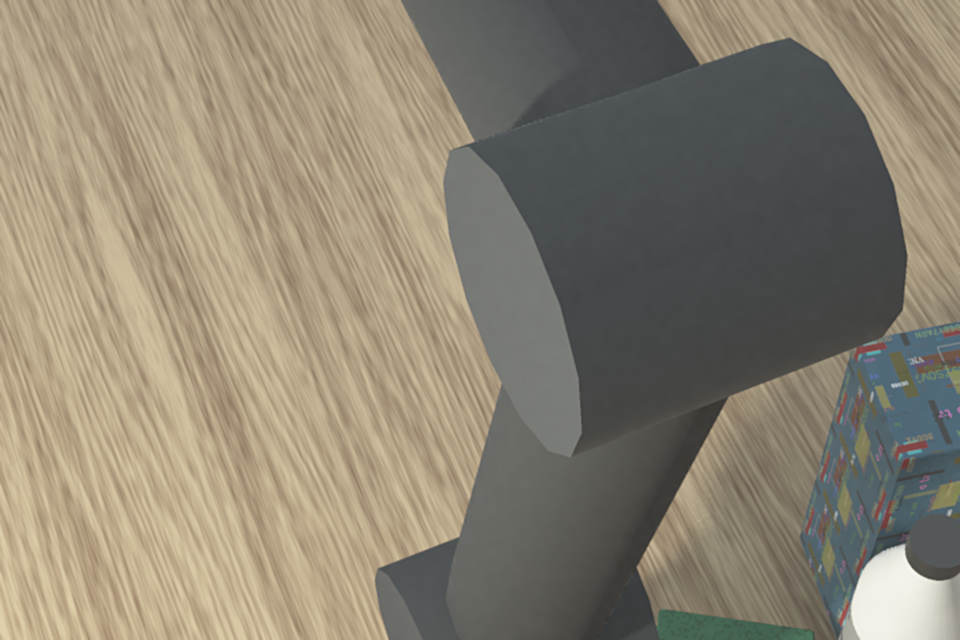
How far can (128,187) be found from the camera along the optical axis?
1.398m

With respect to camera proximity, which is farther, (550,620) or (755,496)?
(755,496)

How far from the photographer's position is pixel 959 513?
1.107 metres

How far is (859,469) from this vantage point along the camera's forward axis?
1.115 metres

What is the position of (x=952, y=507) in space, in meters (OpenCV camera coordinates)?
(0.244, 0.097, 1.100)

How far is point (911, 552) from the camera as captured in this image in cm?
102.9

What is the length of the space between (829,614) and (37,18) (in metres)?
0.687

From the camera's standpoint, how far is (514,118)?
0.644 m

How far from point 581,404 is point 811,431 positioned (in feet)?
2.405

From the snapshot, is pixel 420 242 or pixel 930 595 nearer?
pixel 930 595

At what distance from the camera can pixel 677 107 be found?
0.601m

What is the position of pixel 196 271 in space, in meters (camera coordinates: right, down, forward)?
(-0.181, -0.031, 1.360)

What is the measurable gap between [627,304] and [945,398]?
52.6 centimetres

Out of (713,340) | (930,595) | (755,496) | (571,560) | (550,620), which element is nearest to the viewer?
(713,340)

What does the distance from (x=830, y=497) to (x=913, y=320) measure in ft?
0.692

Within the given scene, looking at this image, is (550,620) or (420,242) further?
(420,242)

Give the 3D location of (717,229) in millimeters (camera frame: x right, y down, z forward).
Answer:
(65, -25, 584)

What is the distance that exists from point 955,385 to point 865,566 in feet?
0.405

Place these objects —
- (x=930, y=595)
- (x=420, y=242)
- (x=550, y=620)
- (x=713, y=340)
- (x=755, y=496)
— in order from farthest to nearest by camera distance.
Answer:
(x=420, y=242) → (x=755, y=496) → (x=930, y=595) → (x=550, y=620) → (x=713, y=340)

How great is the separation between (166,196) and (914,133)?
1.647ft

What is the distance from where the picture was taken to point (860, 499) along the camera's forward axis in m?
1.123

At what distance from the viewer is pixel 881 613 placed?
1.062m

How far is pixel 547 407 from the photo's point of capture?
2.028 feet
